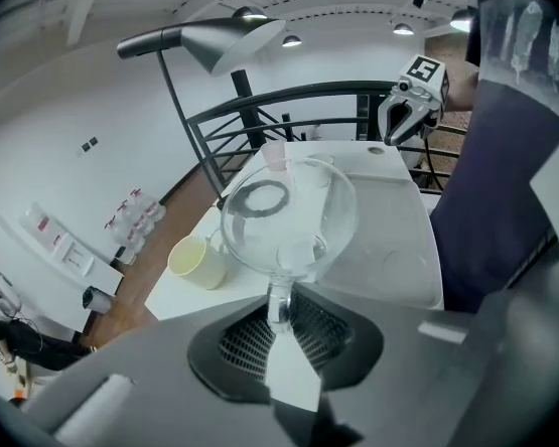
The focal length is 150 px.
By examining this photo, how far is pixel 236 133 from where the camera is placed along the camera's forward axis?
1.057 meters

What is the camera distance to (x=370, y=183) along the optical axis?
0.361 m

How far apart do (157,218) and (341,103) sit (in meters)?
4.245

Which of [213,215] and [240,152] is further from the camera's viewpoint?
[240,152]

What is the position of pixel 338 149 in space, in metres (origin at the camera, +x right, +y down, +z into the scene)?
(0.232, -0.284, 0.527)

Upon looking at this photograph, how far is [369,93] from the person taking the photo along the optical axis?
58.3cm

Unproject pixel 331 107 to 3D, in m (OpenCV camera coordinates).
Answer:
(1.231, -2.654, 2.830)

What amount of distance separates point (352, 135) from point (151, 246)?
4.194 metres

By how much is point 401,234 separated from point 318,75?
452.4cm

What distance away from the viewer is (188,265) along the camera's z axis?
27.4 cm

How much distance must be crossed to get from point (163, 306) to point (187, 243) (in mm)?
175

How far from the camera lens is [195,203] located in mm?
1860

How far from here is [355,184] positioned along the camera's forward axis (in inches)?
14.59

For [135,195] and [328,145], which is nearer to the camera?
[328,145]

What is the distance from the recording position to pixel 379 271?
22.8 cm

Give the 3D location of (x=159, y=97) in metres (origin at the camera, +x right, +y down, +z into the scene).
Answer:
(-1.774, -1.840, 1.426)

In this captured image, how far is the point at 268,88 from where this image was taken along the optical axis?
11.170 feet

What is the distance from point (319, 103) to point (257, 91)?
1689 mm

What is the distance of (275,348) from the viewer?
0.672ft

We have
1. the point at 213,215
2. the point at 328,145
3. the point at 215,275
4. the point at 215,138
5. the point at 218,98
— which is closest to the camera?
the point at 215,275

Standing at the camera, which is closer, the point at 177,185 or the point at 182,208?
the point at 182,208

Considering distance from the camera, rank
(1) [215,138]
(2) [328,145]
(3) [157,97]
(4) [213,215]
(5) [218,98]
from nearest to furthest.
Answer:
1. (4) [213,215]
2. (2) [328,145]
3. (1) [215,138]
4. (3) [157,97]
5. (5) [218,98]

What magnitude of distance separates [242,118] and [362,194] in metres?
1.917
